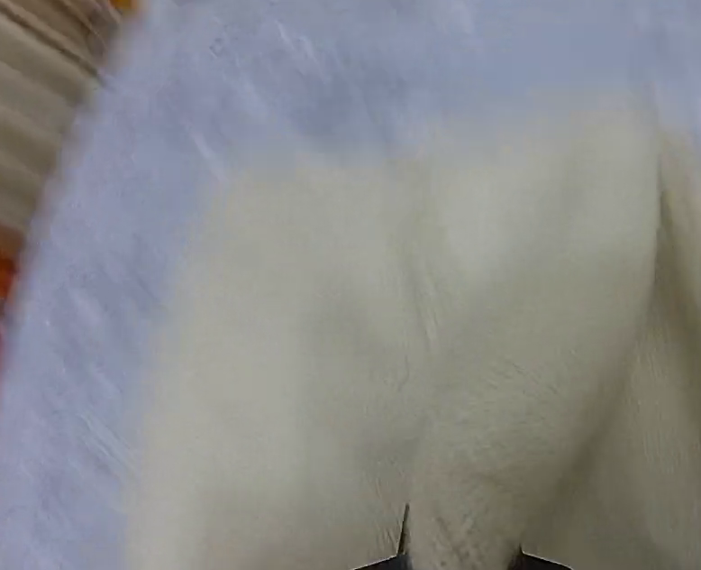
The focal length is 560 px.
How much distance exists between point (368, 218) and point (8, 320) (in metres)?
0.694

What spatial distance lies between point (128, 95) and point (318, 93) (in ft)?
1.804

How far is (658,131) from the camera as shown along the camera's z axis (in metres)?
0.213

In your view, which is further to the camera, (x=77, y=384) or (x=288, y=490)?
(x=77, y=384)

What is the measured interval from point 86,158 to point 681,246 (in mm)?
849

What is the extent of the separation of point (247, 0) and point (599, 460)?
0.718m

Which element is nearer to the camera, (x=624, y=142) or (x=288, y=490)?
(x=624, y=142)

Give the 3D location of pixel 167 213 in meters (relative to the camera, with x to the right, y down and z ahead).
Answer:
(-0.165, -0.068, 0.483)

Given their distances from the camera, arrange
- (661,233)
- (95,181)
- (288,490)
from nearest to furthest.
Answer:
(661,233) → (288,490) → (95,181)

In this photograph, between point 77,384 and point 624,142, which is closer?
point 624,142

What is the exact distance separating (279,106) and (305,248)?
0.172 meters

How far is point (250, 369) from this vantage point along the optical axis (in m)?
0.310

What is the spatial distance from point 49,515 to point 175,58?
61.2 cm

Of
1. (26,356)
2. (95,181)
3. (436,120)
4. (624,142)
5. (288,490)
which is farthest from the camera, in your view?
(95,181)

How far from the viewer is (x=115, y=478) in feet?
1.194

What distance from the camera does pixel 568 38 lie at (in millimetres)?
278

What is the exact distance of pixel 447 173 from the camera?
283 millimetres

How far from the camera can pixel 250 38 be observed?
579 millimetres

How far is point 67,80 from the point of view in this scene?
1.741 meters

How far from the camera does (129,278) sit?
0.476 meters

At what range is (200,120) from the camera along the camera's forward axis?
54.3cm

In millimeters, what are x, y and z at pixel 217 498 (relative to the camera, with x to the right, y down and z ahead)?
(-76, 112, 283)

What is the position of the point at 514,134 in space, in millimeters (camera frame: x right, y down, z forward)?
(79, -78, 267)
